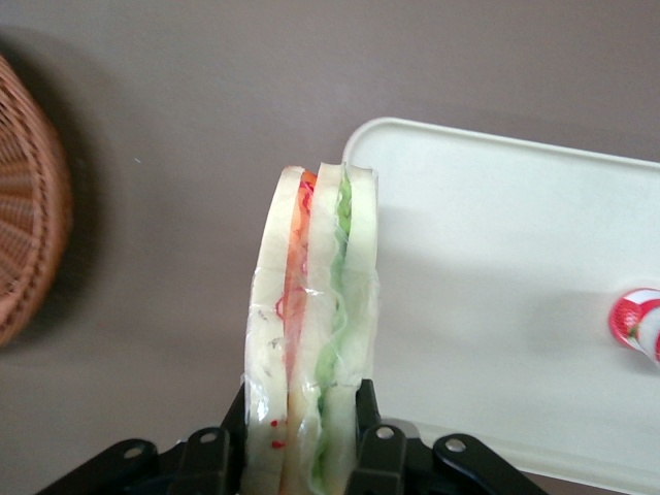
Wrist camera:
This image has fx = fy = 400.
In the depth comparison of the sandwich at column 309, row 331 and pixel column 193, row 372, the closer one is the sandwich at column 309, row 331.
